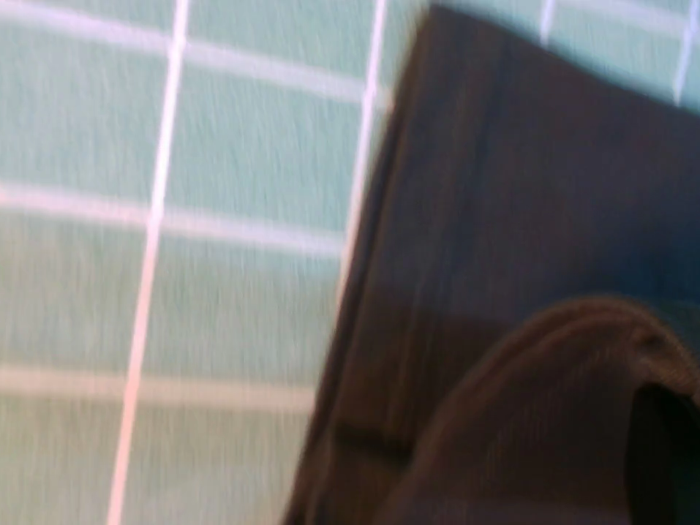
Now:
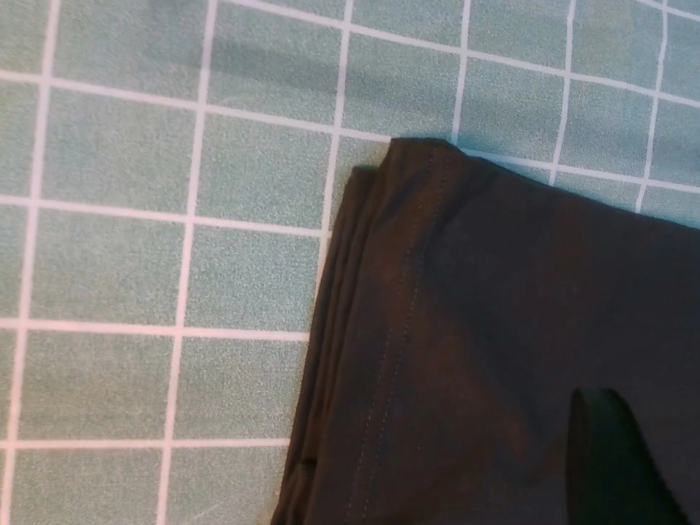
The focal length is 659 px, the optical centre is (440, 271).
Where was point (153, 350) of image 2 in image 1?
[116, 244]
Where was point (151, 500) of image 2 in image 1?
[104, 467]
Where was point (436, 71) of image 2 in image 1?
out of view
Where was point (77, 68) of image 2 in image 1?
out of view
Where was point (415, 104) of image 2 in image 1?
out of view
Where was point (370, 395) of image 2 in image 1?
[431, 336]
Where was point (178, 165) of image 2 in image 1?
out of view
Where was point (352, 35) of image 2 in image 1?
out of view
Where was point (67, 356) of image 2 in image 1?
out of view
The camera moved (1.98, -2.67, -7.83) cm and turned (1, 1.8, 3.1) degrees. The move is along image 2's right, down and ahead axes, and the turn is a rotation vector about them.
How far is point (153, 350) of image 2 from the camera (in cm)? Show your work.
Same point in image 1: (116, 244)
Lens distortion: small
Without the rotation = (116, 244) rotated by (-1, -1.8, -3.1) degrees = (89, 274)
Disparity in y = 274 - 350 = -76 px
Pixels from centre = 274 - 271 = 3 px
Depth = (focal length * move down - pixels from centre * move ahead) / disparity = (659 * (-2.67) - 3 * (-7.83)) / (-76) = (-1759.53 - (-23.49)) / (-76) = -1736.04 / (-76) = 22.8 cm
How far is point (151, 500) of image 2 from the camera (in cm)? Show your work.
Same point in image 1: (104, 467)
Lens distortion: small
Without the rotation = (104, 467) rotated by (-1, -1.8, -3.1) degrees = (87, 502)
Disparity in x = 87 - 151 = -64 px
Pixels from centre = 87 - 440 = -353 px
Depth = (focal length * move right - pixels from centre * move ahead) / disparity = (659 * 1.98 - (-353) * (-7.83)) / (-64) = (1304.82 - 2763.99) / (-64) = -1459.17 / (-64) = 22.8 cm
